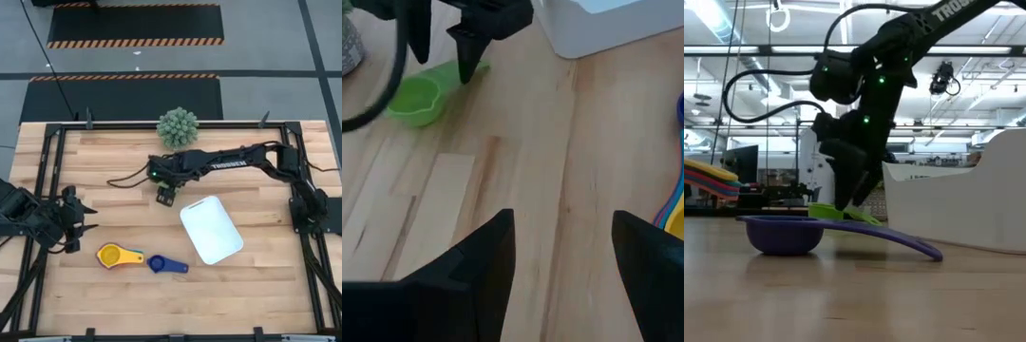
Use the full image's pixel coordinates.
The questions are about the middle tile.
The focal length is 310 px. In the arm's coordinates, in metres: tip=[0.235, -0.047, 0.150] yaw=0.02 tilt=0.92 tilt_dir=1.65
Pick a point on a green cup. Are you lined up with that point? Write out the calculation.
Green cup: pixel (416, 100)
Where the gripper would land if lowered straight down: (572, 305)
Error right in the image ≈ -0.165 m
Error up in the image ≈ 0.218 m
Image right, in the arm's axes = (cos(yaw), sin(yaw)) = (cos(0.02), sin(0.02)) = (1.000, 0.020)
Image up, in the arm's axes = (-sin(yaw), cos(yaw)) = (-0.020, 1.000)
Move = error right · image right + error up · image up = -0.165 · (1.000, 0.020) + 0.218 · (-0.020, 1.000) = (-0.169, 0.215) m
New position = tip + move = (0.235, -0.047) + (-0.169, 0.215) = (0.066, 0.168) m
Distance to move = √((-0.169)² + 0.215²) = 0.273 m
Lined up (within 0.02 m)? 0.273 ≥ 0.02, so no
